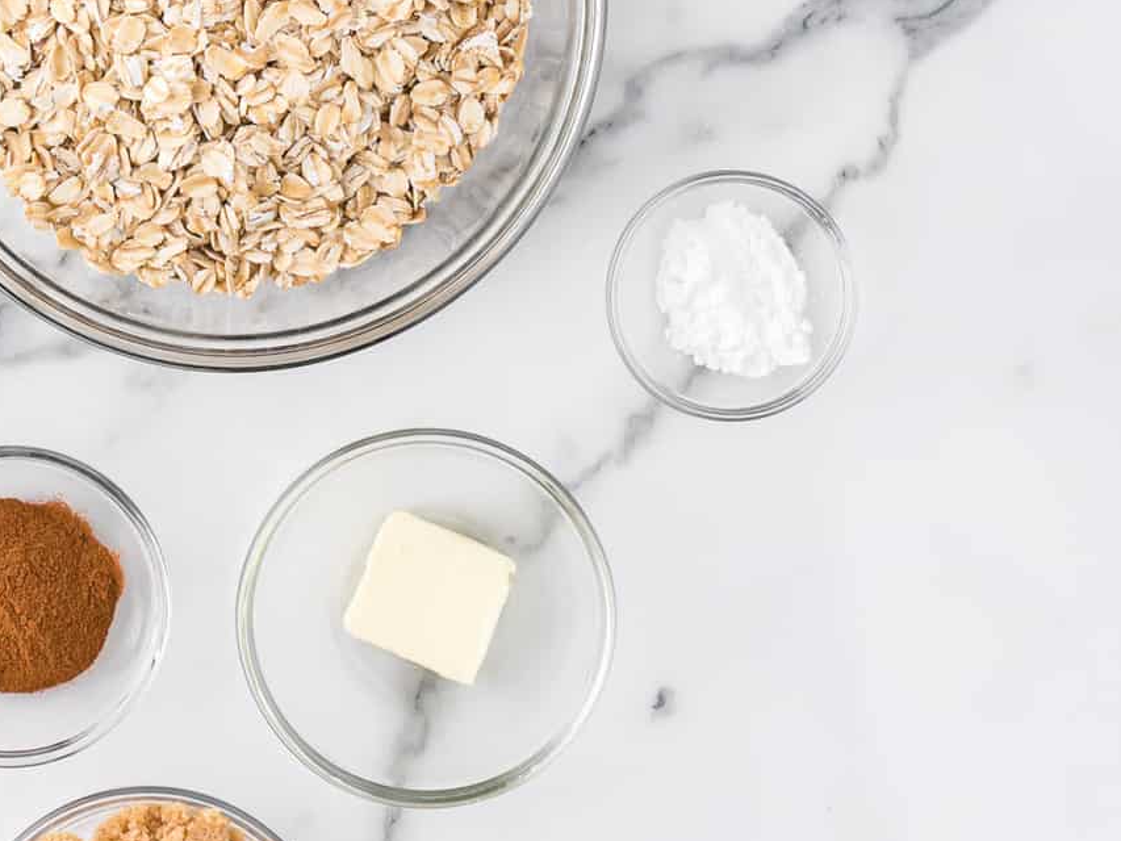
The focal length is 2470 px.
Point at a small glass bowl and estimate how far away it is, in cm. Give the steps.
Pixel: (394, 694)
Opposite edges: (239, 636), (613, 607)
Size in the image = sqrt((613 - 239)^2 + (636 - 607)^2) = 375 px
Physical size: about 9.8 cm
Depth = focal length * physical size / size in the image = 2470 * 9.8 / 375 = 64.5 cm
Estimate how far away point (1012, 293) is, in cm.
65.1
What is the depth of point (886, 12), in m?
0.647
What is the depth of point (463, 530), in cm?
64.7
